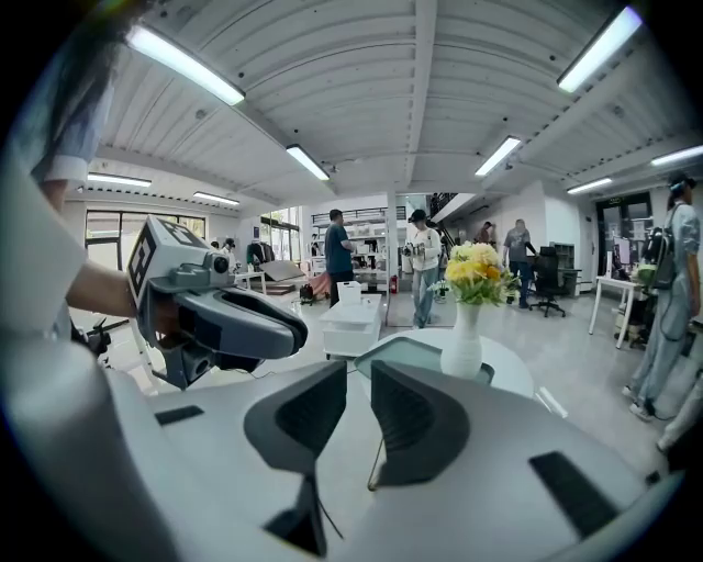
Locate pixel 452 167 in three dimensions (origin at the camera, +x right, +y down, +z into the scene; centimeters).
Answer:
(205.0, -242.5, 288.4)

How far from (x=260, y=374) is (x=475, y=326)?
1678mm

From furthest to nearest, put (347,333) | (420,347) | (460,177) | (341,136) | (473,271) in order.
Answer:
(460,177) > (341,136) > (347,333) > (420,347) > (473,271)

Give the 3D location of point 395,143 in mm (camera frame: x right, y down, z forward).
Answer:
(660, -2308, 2298)

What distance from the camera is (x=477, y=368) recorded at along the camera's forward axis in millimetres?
322

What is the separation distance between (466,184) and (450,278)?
4.71 m

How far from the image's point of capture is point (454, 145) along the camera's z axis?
2144mm

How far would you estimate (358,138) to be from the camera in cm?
219.4

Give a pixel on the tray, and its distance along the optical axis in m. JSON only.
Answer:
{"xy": [401, 355], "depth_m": 0.503}

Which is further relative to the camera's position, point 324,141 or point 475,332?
point 324,141

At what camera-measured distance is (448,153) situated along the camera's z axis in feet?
7.57

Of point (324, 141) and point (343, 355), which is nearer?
point (343, 355)

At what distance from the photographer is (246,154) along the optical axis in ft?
7.02

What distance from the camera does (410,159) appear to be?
2607mm

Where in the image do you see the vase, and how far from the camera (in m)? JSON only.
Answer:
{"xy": [462, 336], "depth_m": 0.336}

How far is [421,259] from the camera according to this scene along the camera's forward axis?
6.349 feet

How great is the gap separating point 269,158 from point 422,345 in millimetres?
3601

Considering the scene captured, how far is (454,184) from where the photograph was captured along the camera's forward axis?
11.695 feet

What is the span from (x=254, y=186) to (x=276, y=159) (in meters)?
1.15
